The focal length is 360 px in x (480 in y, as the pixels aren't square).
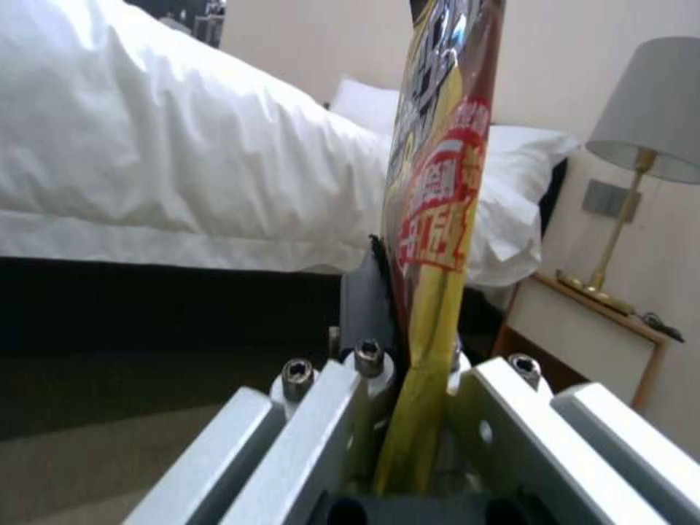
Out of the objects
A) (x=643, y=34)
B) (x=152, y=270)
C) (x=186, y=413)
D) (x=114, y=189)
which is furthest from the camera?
(x=643, y=34)

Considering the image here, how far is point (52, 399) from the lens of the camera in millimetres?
666

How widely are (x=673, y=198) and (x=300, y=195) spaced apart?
1.406 m

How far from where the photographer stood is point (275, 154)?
0.549m

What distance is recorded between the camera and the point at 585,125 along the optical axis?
1453 mm

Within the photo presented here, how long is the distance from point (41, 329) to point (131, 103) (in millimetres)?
279

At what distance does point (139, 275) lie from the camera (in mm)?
516

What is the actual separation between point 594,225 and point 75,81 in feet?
5.420

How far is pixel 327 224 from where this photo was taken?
0.648 meters

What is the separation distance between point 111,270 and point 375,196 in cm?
45.4

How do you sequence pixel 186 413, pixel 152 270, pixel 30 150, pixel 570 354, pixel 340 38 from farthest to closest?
pixel 340 38 → pixel 570 354 → pixel 186 413 → pixel 152 270 → pixel 30 150

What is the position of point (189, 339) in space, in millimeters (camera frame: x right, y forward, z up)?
(-275, 598, -98)

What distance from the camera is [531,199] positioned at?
141.1cm

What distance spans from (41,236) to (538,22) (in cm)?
189.4

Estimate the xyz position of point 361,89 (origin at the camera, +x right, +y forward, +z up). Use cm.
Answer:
(5.7, 209.4, 76.9)

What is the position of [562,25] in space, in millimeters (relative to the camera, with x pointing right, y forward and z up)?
(922, 1542, 777)

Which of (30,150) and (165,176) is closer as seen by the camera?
(30,150)

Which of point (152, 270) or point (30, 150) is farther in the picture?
point (152, 270)

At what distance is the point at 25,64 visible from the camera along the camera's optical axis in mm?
345

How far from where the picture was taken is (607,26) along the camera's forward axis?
56.07 inches

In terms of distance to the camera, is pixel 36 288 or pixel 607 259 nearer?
pixel 36 288

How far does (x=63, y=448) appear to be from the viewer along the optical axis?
1.968 ft

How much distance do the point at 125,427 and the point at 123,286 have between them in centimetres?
29.1
